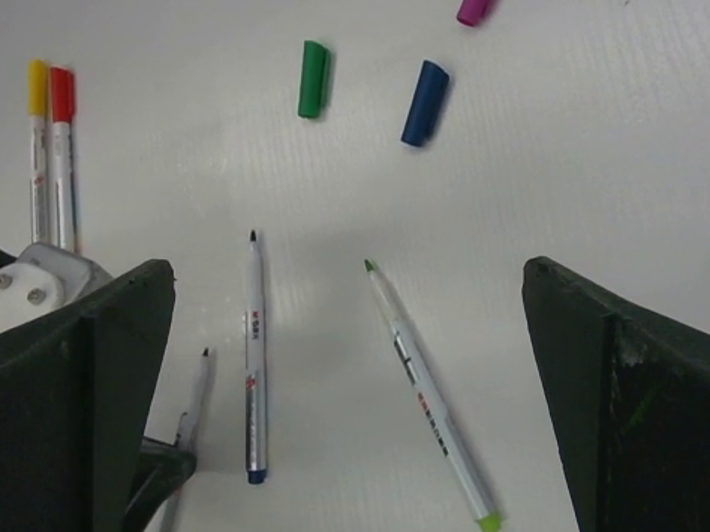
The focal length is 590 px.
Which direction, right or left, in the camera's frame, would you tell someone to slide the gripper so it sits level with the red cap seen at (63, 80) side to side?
Left.
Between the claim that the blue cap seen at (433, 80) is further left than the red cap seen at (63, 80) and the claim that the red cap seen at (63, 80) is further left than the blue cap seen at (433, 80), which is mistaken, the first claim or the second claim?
The first claim.
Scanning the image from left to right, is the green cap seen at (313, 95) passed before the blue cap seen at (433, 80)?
Yes.
